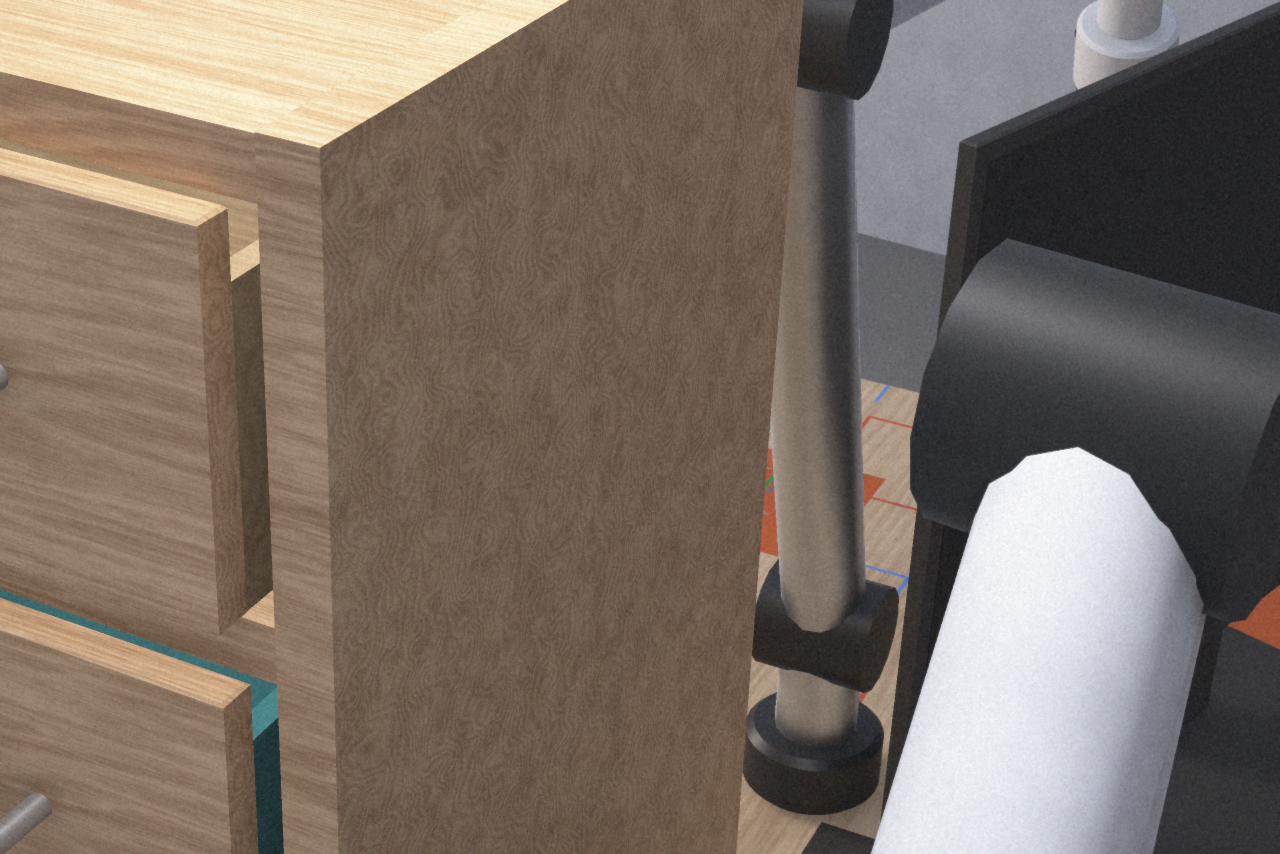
In this picture, how far from the camera is pixel (867, 392)? A rough figure will do.
It's about 1609 mm away.
Distance of pixel (407, 783) from camera < 410 mm?
No
Estimate how far from the lens pixel (213, 213) is. A rough figure will do.
The depth is 535 mm.
